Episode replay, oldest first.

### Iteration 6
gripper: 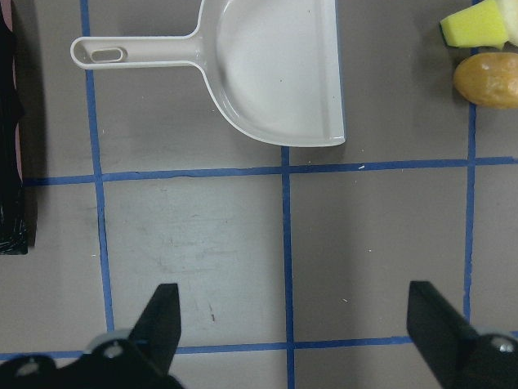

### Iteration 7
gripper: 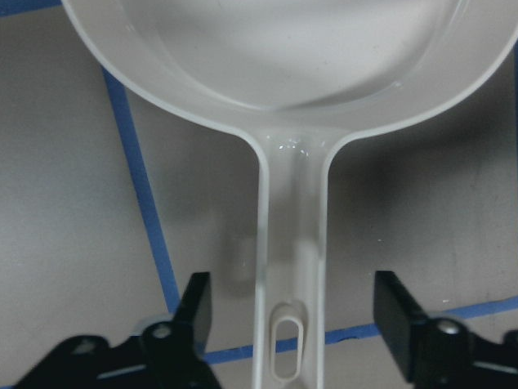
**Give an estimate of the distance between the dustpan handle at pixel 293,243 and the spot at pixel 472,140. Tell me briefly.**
Roughly 5.5 inches in a straight line.

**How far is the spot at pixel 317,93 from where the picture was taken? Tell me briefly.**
Approximately 8.7 inches.

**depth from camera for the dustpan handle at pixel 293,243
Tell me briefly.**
6.9 inches, roughly.

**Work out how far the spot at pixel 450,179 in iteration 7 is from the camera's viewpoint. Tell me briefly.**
9.3 inches or so.

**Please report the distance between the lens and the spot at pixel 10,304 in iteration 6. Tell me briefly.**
20.0 inches from the camera.

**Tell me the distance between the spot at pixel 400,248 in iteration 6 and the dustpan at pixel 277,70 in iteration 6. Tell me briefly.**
10.9 inches or so.

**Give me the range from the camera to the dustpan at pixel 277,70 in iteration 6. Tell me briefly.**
Close to 18.4 inches.

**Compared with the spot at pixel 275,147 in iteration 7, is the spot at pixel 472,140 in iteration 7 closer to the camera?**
nope

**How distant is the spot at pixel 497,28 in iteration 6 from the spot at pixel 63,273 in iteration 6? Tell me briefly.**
Just about 24.3 inches.

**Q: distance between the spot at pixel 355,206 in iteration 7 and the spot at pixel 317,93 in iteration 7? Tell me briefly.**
roughly 2.9 inches

